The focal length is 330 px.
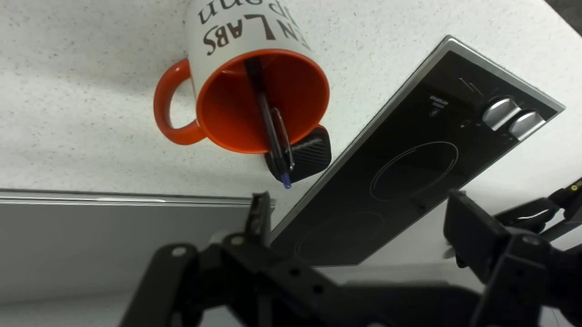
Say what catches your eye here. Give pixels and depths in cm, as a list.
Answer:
- black pen (265, 111): 21.8 cm
- mug (237, 33): 18.5 cm

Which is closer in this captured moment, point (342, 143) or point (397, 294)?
point (397, 294)

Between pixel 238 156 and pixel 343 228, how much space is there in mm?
290

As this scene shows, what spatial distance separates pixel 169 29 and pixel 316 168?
0.206 meters

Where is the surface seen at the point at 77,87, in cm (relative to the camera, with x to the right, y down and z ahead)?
(-17.1, -6.1, 26.6)

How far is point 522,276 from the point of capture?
3.52 inches

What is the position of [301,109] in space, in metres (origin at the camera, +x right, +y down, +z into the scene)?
(0.006, -0.037, 0.225)

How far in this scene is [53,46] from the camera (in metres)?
0.238

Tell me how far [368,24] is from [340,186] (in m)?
0.242

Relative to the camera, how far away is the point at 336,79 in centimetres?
32.2

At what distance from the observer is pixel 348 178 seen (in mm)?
461

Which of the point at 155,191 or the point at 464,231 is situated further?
the point at 155,191

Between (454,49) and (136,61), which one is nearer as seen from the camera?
(136,61)

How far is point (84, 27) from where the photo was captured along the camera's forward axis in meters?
0.234

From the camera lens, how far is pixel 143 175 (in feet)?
1.181

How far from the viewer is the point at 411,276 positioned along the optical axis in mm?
884

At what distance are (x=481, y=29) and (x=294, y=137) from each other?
231 mm

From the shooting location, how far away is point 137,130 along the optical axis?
12.33 inches
